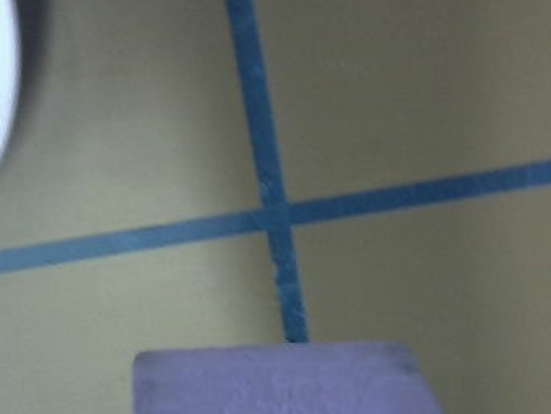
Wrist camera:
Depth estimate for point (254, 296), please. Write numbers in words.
Thirty-one centimetres
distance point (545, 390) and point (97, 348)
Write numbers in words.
Twenty centimetres
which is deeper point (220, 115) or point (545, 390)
Point (545, 390)
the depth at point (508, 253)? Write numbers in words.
Thirty-one centimetres
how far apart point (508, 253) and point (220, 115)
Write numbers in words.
Thirteen centimetres
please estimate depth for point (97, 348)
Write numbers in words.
Thirty-one centimetres
